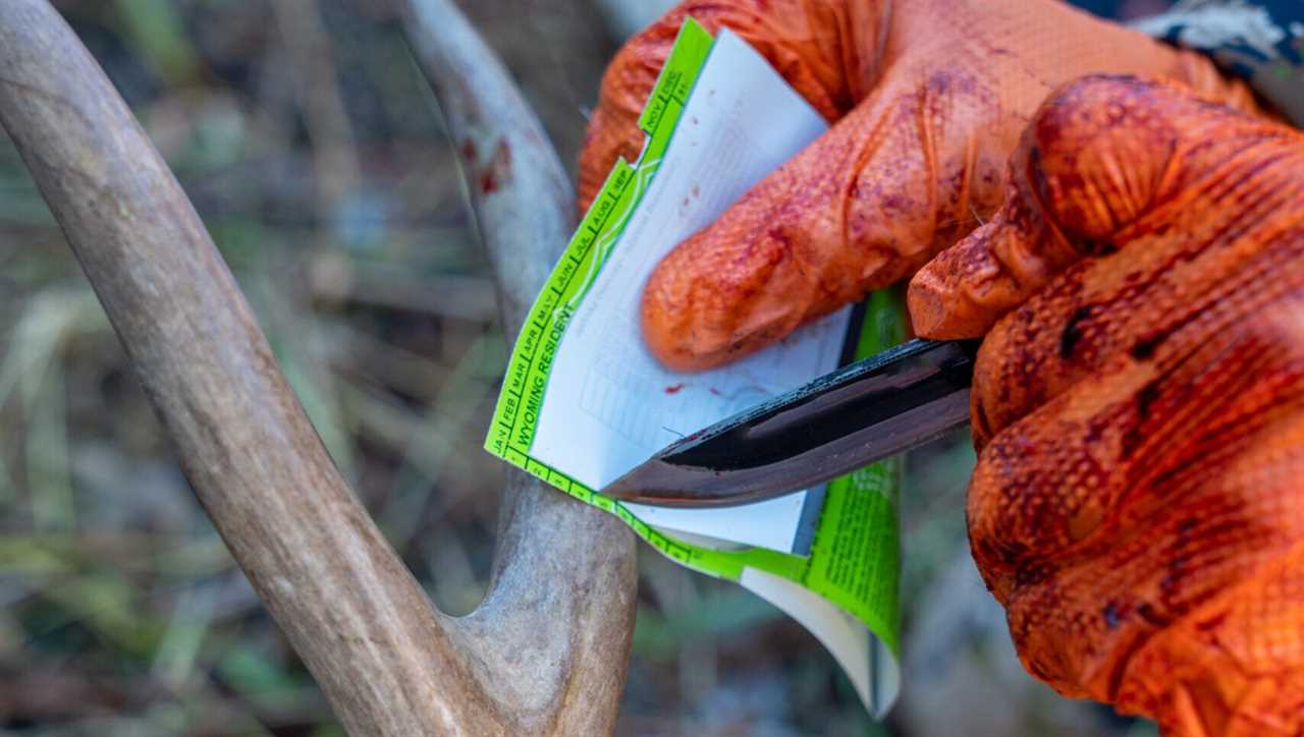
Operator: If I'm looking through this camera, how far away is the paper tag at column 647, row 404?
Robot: 31.4 cm
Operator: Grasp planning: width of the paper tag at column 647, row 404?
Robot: 9.1 cm
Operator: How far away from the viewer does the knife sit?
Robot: 28.4 cm
